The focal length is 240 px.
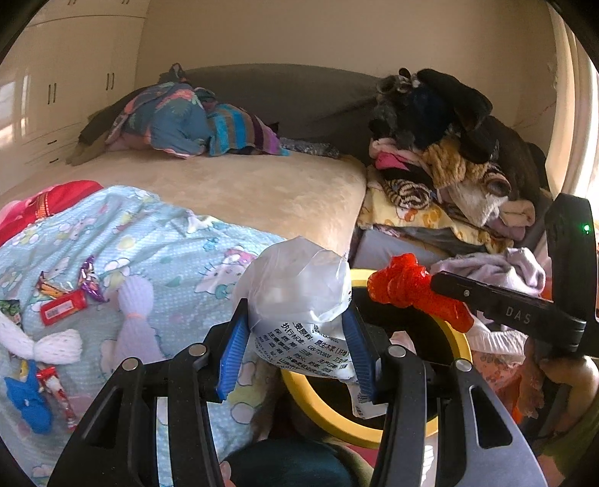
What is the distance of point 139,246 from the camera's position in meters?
0.34

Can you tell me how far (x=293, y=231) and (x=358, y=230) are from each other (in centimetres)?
56.3

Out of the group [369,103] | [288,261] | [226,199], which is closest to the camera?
[288,261]

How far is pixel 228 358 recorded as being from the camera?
7.7 cm

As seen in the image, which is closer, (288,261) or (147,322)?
(288,261)

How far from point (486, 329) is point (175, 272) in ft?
2.55

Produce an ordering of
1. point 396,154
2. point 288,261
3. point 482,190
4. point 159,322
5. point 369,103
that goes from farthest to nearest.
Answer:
point 369,103 → point 396,154 → point 482,190 → point 159,322 → point 288,261

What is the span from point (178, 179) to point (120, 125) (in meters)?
0.85

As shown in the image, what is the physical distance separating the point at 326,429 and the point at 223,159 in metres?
1.04

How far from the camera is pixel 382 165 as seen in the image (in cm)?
96.2

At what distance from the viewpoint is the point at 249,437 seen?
18.3 cm

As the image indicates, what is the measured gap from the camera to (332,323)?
0.372 feet

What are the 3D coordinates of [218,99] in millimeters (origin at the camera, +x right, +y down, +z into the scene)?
(-624, -1123, 1504)

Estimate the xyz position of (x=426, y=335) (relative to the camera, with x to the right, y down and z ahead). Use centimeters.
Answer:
(20.9, 14.9, 32.3)

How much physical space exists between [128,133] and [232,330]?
1.56 metres

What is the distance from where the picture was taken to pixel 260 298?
114mm

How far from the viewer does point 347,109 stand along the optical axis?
128.5 cm

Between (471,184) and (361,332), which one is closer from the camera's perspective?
(361,332)

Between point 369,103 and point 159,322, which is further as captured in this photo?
point 369,103

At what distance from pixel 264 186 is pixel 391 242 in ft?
1.90

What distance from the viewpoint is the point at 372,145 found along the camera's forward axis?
938 mm

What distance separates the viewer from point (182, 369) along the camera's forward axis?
63mm

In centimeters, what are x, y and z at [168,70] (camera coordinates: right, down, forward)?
(-140.3, -187.3, 170.2)
